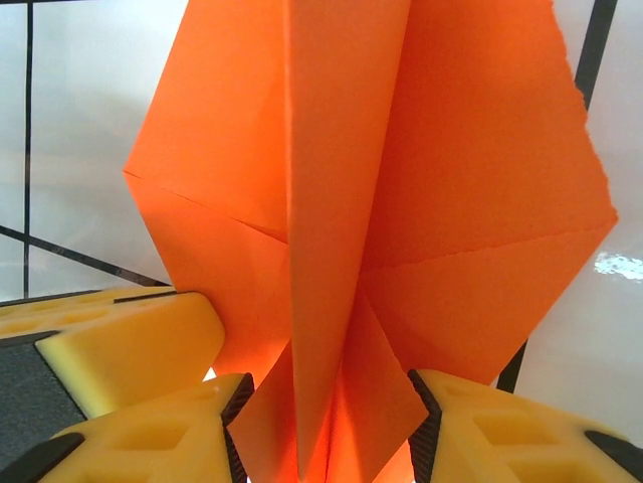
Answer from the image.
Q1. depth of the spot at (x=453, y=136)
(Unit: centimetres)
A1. 8.8 centimetres from the camera.

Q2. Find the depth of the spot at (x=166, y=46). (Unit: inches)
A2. It's 5.2 inches away.

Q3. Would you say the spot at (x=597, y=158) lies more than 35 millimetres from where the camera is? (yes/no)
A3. yes

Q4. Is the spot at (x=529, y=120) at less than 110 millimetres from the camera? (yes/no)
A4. yes

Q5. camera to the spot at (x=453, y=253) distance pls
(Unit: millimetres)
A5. The camera is 92 millimetres from the spot at (x=453, y=253).

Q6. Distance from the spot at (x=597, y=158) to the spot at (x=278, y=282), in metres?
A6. Looks like 0.078 metres.

